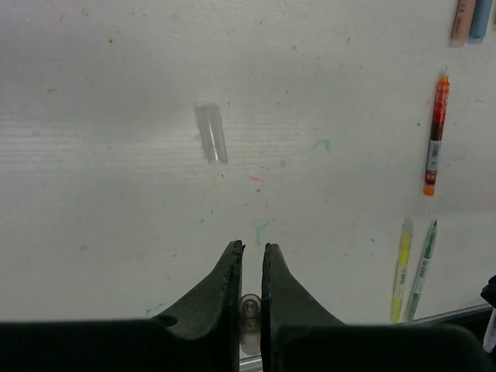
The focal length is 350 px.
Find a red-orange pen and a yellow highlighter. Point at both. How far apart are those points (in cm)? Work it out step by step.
Red-orange pen: at (436, 133), depth ≈ 31.7 cm
Yellow highlighter: at (409, 225), depth ≈ 36.3 cm
Difference across the image ≈ 8.9 cm
Depth difference = 36.3 - 31.7 = 4.6 cm
Total distance = √(difference across the image² + depth difference²) = √(8.9² + 4.6²) = 10.0 cm
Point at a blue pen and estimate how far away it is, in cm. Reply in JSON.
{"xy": [480, 28], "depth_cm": 28.7}
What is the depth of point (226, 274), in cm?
10.6
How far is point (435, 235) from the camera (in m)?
0.380
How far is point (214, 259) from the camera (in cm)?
29.3
